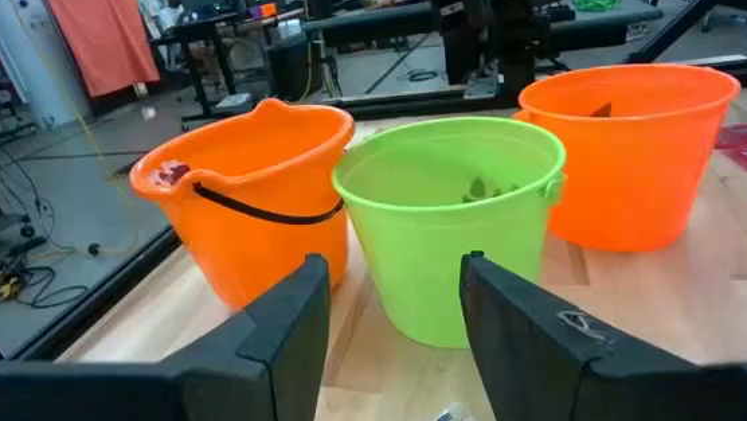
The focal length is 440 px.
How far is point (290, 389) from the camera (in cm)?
6.9
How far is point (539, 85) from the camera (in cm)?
39.6
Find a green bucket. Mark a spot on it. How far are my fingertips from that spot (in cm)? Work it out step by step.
Where the fingertips would meet: at (397, 272), depth ~ 11.0 cm
Green bucket: at (448, 183), depth ~ 36.4 cm
Forward = object depth - fingertip depth = 36.4 - 11.0 = 25.4 cm
Right of the fingertips ~ 6.6 cm
Down from the fingertips ~ -3.0 cm
Straight-line distance = sqrt(forward**2 + right**2 + down**2) = sqrt(25.4**2 + 6.6**2 + (-3.0)**2) = 26.4 cm
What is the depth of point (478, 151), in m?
0.34
